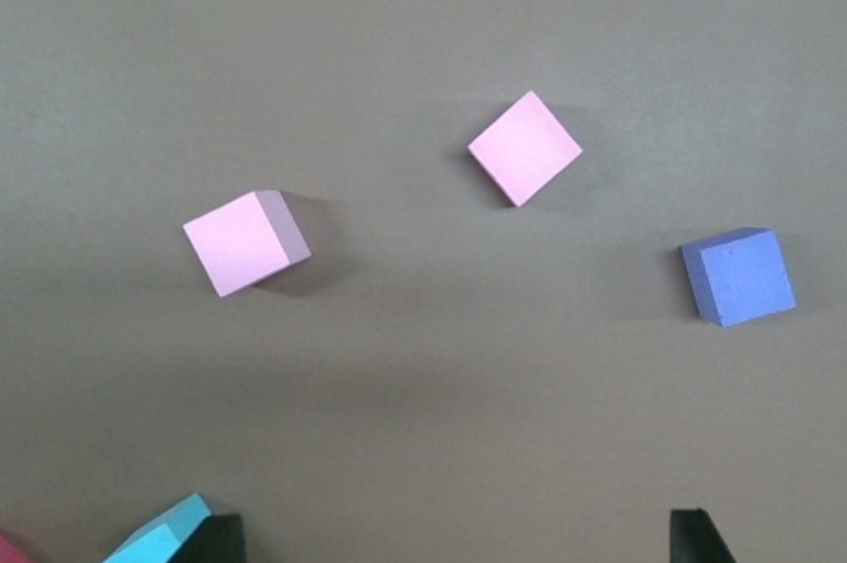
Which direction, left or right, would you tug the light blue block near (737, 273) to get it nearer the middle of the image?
left

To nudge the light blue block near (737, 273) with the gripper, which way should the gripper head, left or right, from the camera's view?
right

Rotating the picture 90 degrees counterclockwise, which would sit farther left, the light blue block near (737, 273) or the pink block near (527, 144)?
the pink block

